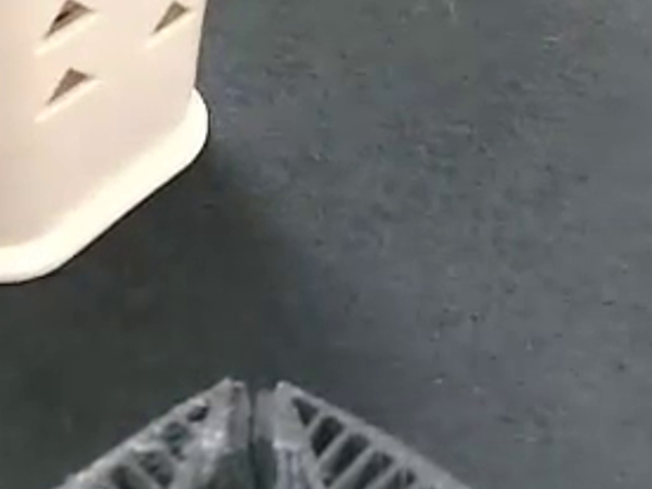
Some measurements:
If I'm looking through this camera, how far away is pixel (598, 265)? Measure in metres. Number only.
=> 0.238
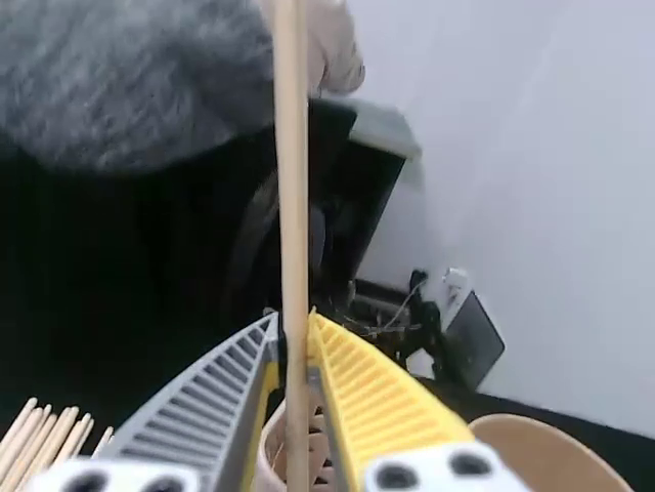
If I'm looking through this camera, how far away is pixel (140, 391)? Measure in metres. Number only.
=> 0.374
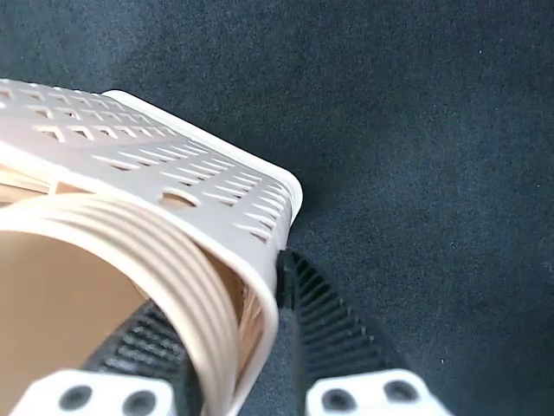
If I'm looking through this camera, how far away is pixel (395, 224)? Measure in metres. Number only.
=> 0.235
